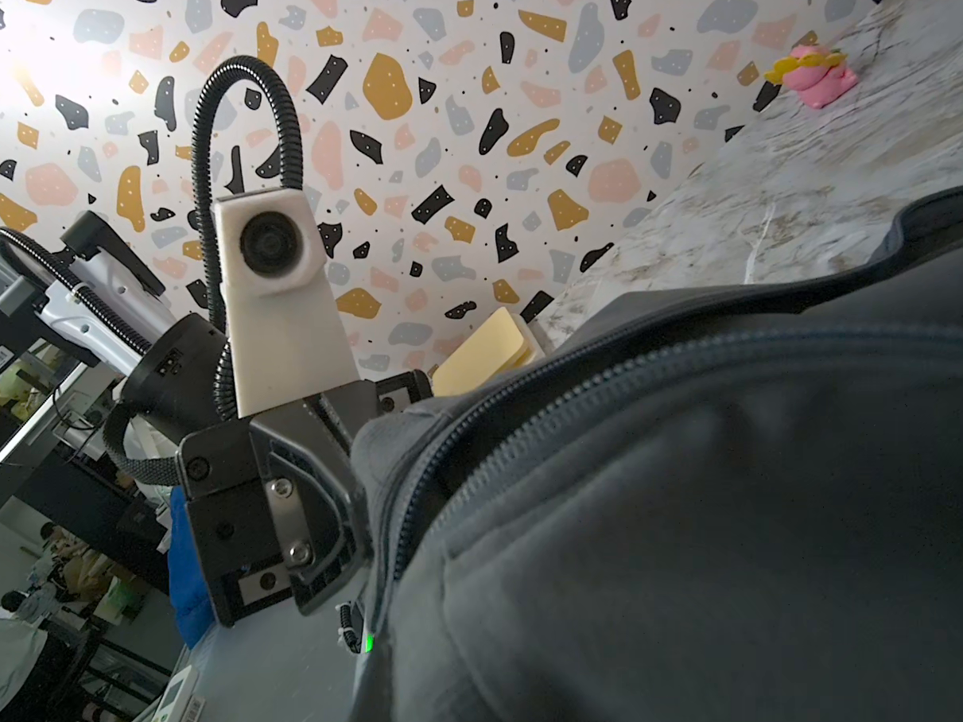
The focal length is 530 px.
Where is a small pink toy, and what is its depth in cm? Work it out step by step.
Position in the image: (815, 71)
Opposite edges: (792, 50), (832, 101)
Apparent size = sqrt((832 - 792)^2 + (101 - 50)^2) = 65 px
Real size: about 5.8 cm
Distance from the camera = focal length * real size / apparent size = 530 * 5.8 / 65 = 47.3 cm
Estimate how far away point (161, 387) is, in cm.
25.4
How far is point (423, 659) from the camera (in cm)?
7.1
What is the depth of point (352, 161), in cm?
66.2
